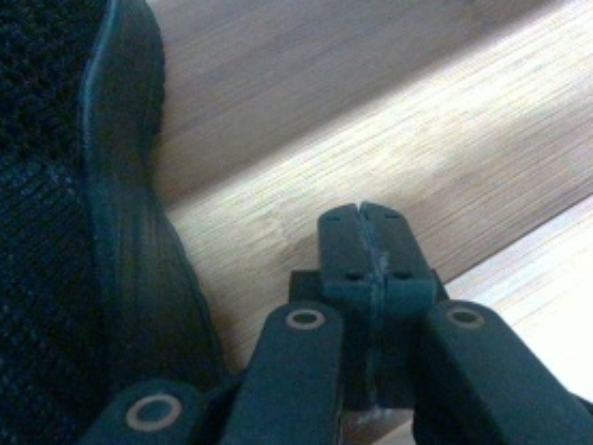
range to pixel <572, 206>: 112 mm
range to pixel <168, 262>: 99 mm
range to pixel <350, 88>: 142 mm
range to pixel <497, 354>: 61 mm
